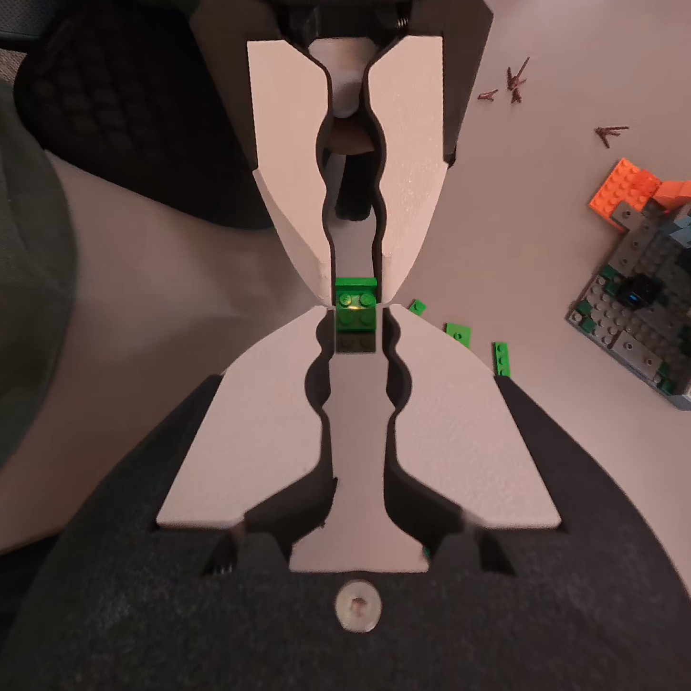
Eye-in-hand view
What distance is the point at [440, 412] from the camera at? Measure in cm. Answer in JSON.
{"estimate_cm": 8.4}
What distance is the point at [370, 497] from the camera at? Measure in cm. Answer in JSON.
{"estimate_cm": 22.4}
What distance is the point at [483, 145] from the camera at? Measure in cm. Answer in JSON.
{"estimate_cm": 26.5}
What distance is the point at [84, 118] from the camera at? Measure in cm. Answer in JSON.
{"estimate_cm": 22.4}
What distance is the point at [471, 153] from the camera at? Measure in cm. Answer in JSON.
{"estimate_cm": 26.3}
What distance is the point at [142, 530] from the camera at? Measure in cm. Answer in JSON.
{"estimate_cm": 6.4}
